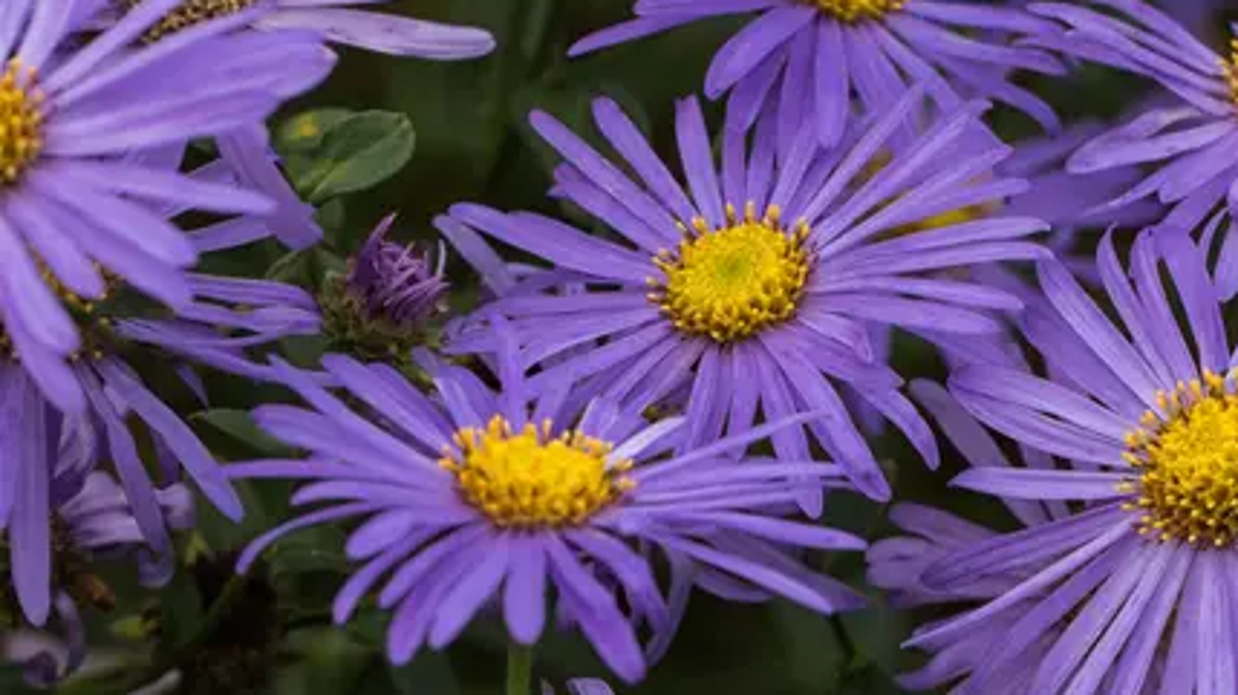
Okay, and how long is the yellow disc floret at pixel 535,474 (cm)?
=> About 1.2 cm.
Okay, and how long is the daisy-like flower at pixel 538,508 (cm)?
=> About 4.1 cm.
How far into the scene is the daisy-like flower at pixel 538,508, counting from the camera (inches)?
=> 9.7 in.
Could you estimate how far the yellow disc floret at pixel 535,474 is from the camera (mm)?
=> Roughly 248 mm from the viewpoint.
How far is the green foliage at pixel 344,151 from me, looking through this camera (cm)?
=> Roughly 28.1 cm from the viewpoint.
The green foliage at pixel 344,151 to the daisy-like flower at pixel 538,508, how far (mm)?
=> Approximately 46 mm.
